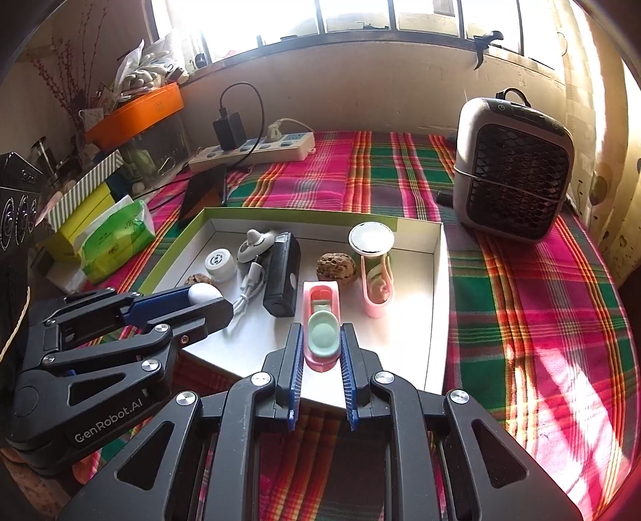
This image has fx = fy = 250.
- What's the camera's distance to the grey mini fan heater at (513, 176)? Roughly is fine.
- 149 mm
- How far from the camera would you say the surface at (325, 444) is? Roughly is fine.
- 121 mm
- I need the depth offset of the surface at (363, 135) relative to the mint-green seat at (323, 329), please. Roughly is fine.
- 306 mm
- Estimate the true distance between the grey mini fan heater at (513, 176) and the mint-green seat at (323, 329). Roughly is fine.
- 198 mm
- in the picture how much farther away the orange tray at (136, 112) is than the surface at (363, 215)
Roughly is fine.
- 126 mm
